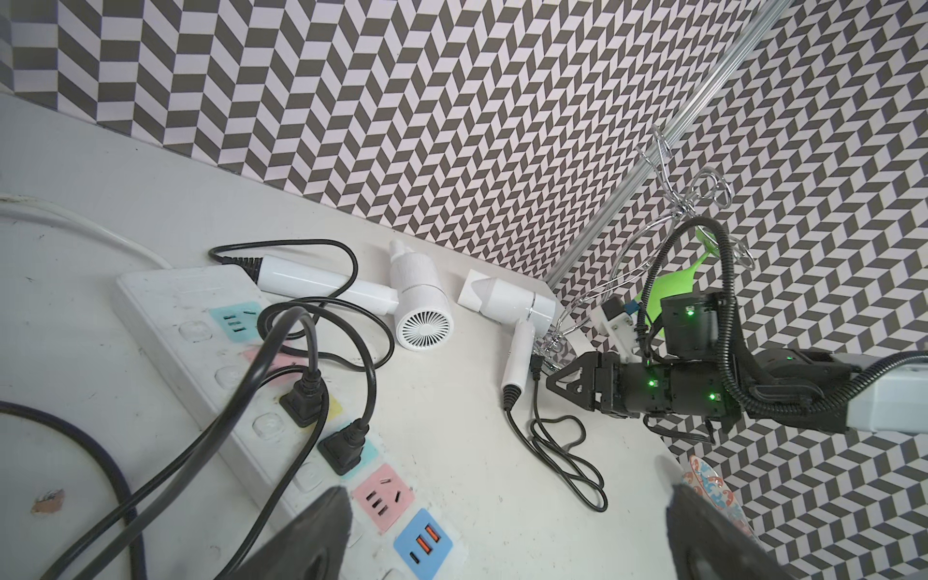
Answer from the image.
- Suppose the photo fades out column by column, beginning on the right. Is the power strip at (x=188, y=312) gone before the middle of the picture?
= no
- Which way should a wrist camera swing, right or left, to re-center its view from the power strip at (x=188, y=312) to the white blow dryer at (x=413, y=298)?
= right
